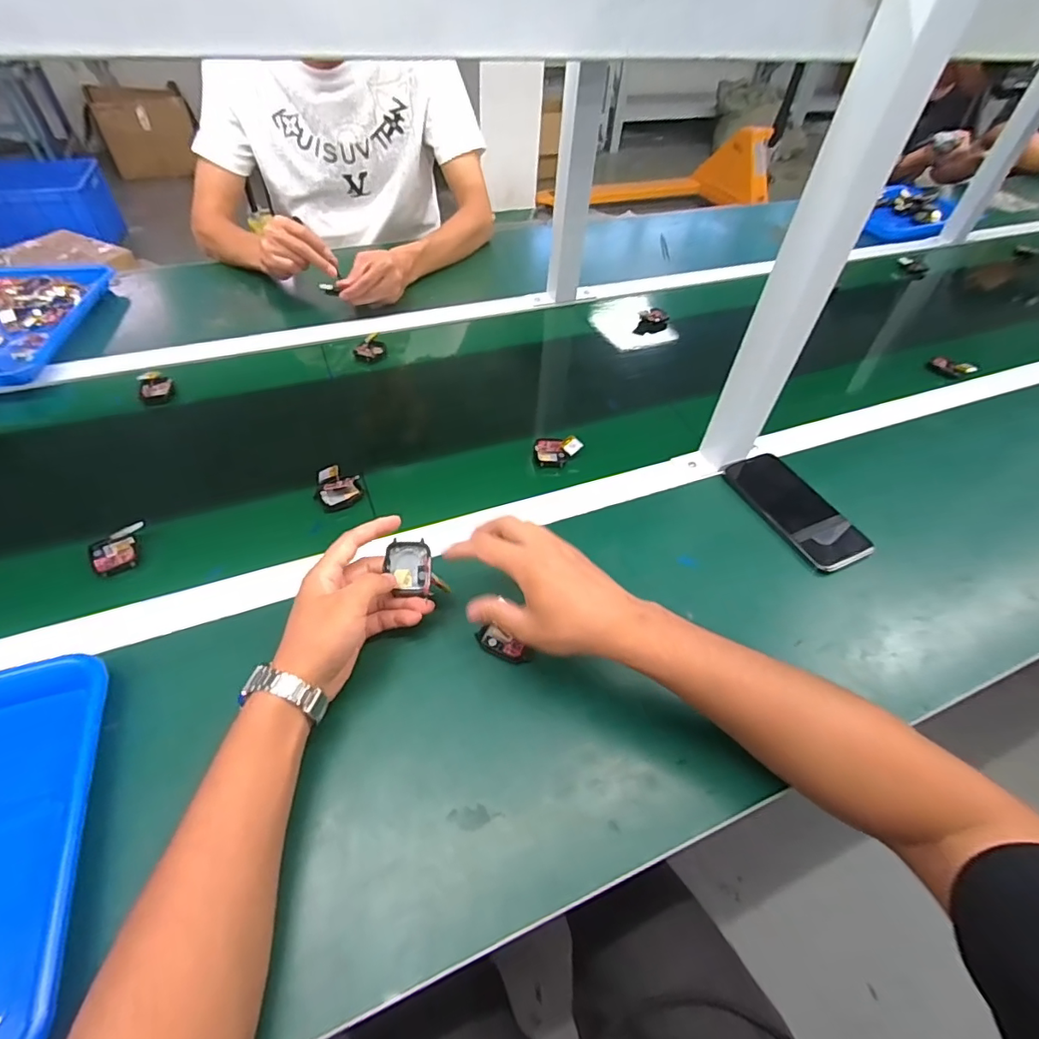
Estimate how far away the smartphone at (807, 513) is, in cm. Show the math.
Opposite edges: (738, 461), (853, 563)
Actual size parallel to the image plane ≈ 16.9 cm
Size in pixels = √((853 − 738)² + (563 − 461)²) = 154 px
Focal length ≈ 520 px
Distance from the camera = focal length × actual size / size in pixels = 520 × 16.9 / 154 = 57.1 cm
